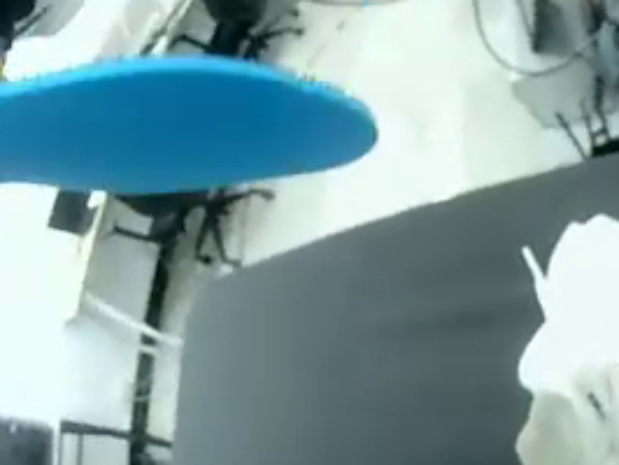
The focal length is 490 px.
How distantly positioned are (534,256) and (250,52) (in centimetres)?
338.3

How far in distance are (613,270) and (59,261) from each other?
10.162ft

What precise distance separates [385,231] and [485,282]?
0.546 ft

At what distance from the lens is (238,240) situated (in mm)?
2644

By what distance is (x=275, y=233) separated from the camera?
235.5 cm

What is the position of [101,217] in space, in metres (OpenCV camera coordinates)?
(-1.127, -0.119, 2.485)

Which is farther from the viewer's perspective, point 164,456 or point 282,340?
point 164,456

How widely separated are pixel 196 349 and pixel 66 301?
2.098m

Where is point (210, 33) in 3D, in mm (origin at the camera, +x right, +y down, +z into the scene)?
(-845, -1562, 3622)

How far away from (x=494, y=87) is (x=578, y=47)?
0.670m

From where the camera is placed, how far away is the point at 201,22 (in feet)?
11.752

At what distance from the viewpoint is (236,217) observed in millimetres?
2763

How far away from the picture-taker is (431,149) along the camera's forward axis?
1736 millimetres

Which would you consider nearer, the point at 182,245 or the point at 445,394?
the point at 445,394

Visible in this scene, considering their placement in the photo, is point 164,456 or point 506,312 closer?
point 506,312

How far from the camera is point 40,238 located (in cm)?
275.8

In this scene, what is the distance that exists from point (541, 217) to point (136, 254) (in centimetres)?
313.5

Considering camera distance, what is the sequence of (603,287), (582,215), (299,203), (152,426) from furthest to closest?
1. (152,426)
2. (299,203)
3. (582,215)
4. (603,287)

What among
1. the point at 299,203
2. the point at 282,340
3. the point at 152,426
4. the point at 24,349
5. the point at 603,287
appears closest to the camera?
the point at 603,287

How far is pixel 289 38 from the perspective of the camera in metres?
3.282

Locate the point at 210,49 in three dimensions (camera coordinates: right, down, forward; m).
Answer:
(-0.737, -1.266, 3.226)

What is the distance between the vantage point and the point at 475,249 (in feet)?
1.504

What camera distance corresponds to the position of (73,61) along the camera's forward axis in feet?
10.227
